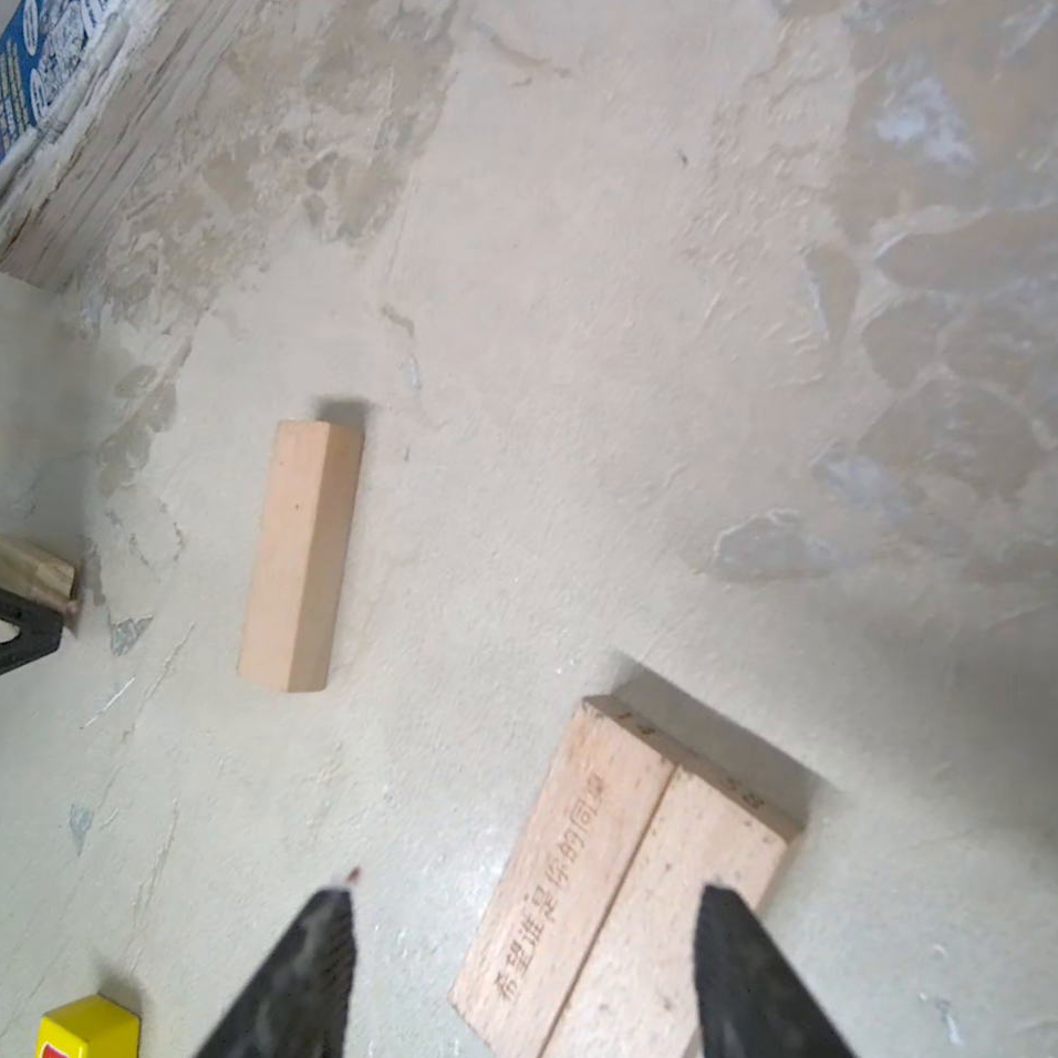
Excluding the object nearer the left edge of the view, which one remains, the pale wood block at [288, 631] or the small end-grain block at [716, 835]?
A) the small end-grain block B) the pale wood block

A)

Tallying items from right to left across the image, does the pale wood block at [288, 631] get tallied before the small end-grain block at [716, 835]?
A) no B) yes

A)

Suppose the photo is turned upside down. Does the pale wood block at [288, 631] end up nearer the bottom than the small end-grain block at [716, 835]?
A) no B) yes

B)

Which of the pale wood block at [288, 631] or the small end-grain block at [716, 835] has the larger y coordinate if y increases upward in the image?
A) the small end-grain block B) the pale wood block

B)

